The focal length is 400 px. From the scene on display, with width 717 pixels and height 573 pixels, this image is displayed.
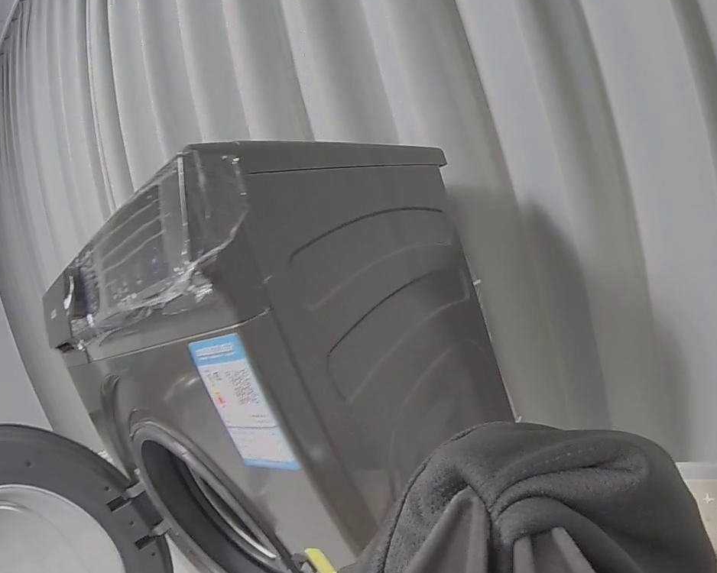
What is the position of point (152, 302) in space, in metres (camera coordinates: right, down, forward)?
(-0.165, 0.013, 0.317)

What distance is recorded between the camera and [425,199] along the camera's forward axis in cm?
50.9

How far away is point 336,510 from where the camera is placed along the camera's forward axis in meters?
0.297

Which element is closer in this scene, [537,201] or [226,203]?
[226,203]

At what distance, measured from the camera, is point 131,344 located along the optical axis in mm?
396

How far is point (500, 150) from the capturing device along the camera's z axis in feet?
2.271

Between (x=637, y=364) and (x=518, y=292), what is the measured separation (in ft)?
0.891

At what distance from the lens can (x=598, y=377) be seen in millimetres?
628

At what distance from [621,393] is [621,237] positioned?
299 millimetres

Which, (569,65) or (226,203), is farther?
(569,65)

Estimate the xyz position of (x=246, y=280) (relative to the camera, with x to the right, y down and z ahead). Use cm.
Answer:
(-7.8, -0.4, 28.5)

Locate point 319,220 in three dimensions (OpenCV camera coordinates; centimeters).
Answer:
(-3.4, -5.7, 35.2)

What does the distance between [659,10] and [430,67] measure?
405 mm

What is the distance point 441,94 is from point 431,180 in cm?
24.7

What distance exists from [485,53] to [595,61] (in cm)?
20.2

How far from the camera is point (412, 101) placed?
0.682 meters

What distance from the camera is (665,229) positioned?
0.538 m

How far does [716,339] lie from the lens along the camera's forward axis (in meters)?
0.502

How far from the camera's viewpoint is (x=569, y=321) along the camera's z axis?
2.169 ft

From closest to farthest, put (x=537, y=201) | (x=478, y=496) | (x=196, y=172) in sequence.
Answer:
(x=478, y=496)
(x=196, y=172)
(x=537, y=201)

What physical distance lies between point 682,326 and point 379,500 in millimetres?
621

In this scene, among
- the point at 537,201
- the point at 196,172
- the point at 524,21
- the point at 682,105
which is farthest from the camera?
the point at 537,201

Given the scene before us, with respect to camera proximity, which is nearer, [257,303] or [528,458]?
[528,458]
